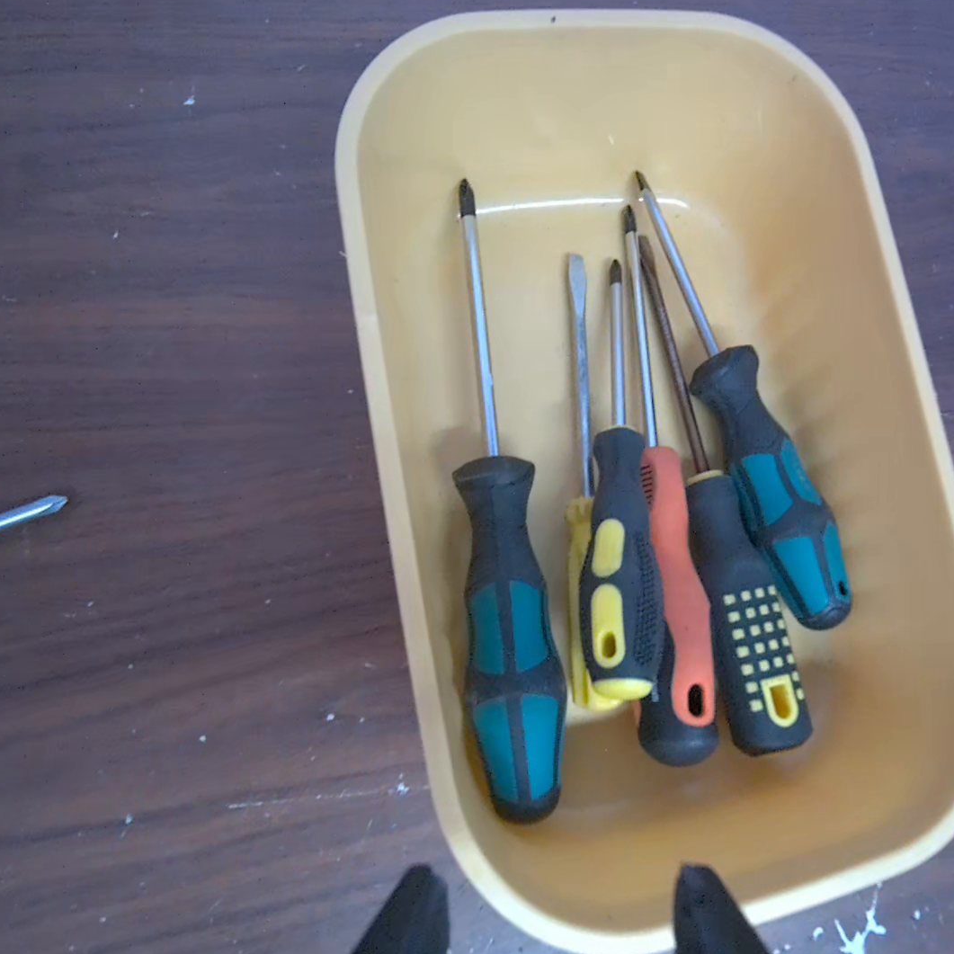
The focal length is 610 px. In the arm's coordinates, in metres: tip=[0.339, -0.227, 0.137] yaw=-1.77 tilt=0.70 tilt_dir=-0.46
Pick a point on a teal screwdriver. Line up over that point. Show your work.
Teal screwdriver: at (512, 681)
Spot straight below the gripper: (487, 772)
Offset right in the image ≈ 0.006 m
Offset up in the image ≈ 0.025 m
Image right, in the arm's axes = (cos(yaw), sin(yaw)) = (cos(-1.77), sin(-1.77)) = (-0.198, -0.980)
Image up, in the arm's axes = (-sin(yaw), cos(yaw)) = (0.980, -0.198)
Move = offset right * image right + offset up * image up = 0.006 * (-0.198, -0.980) + 0.025 * (0.980, -0.198) = (0.023, -0.011) m
New position = tip + move = (0.339, -0.227) + (0.023, -0.011) = (0.362, -0.238) m
Length of the move = sqrt(0.023^2 + (-0.011)^2) = 0.025 m
Already lined up (within 0.02 m)? 0.025 >= 0.02, so no
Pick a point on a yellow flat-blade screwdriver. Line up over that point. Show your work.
Yellow flat-blade screwdriver: at (759, 681)
Spot straight below the gripper: (487, 772)
Offset right in the image ≈ 0.088 m
Offset up in the image ≈ 0.024 m
Image right, in the arm's axes = (cos(yaw), sin(yaw)) = (cos(-1.77), sin(-1.77)) = (-0.198, -0.980)
Image up, in the arm's axes = (-sin(yaw), cos(yaw)) = (0.980, -0.198)
Move = offset right * image right + offset up * image up = 0.088 * (-0.198, -0.980) + 0.024 * (0.980, -0.198) = (0.006, -0.091) m
New position = tip + move = (0.339, -0.227) + (0.006, -0.091) = (0.345, -0.318) m
Length of the move = sqrt(0.006^2 + (-0.091)^2) = 0.091 m
Already lined up (within 0.02 m)? 0.091 >= 0.02, so no
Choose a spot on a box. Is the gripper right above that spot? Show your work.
Box: at (537, 103)
Spot straight below the gripper: (487, 772)
Offset right in the image ≈ 0.011 m
Offset up in the image ≈ 0.206 m
Image right, in the arm's axes = (cos(yaw), sin(yaw)) = (cos(-1.77), sin(-1.77)) = (-0.198, -0.980)
Image up, in the arm's axes = (-sin(yaw), cos(yaw)) = (0.980, -0.198)
Move = offset right * image right + offset up * image up = 0.011 * (-0.198, -0.980) + 0.206 * (0.980, -0.198) = (0.200, -0.052) m
New position = tip + move = (0.339, -0.227) + (0.200, -0.052) = (0.539, -0.279) m
Length of the move = sqrt(0.200^2 + (-0.052)^2) = 0.207 m
Lined up (within 0.02 m)? 0.207 >= 0.02, so no
